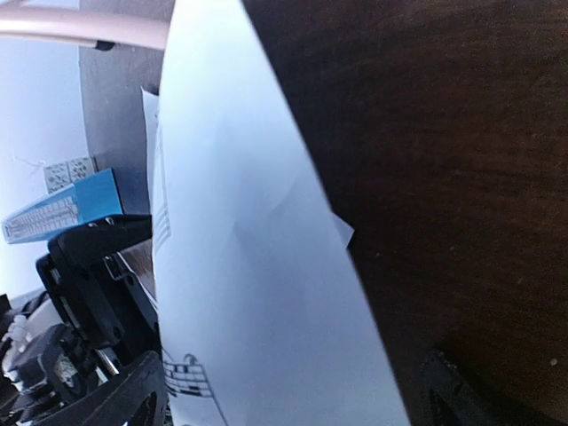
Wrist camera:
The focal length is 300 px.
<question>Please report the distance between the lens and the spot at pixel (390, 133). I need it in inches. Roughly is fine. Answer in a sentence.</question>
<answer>The distance from the camera to the spot at pixel (390, 133) is 3 in.</answer>
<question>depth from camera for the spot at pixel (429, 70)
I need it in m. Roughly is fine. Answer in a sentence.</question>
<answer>In camera coordinates, the spot at pixel (429, 70) has a depth of 0.07 m.</answer>
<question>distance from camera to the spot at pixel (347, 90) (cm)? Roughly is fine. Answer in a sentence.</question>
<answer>Measured from the camera, the spot at pixel (347, 90) is 9 cm away.</answer>
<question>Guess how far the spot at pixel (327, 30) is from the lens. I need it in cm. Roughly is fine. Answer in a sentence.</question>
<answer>The spot at pixel (327, 30) appears at a camera distance of 9 cm.</answer>
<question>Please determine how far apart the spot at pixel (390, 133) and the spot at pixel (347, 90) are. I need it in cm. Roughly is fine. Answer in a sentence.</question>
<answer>The spot at pixel (390, 133) and the spot at pixel (347, 90) sit about 2 cm from each other.</answer>
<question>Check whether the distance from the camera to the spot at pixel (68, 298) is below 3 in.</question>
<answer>no</answer>
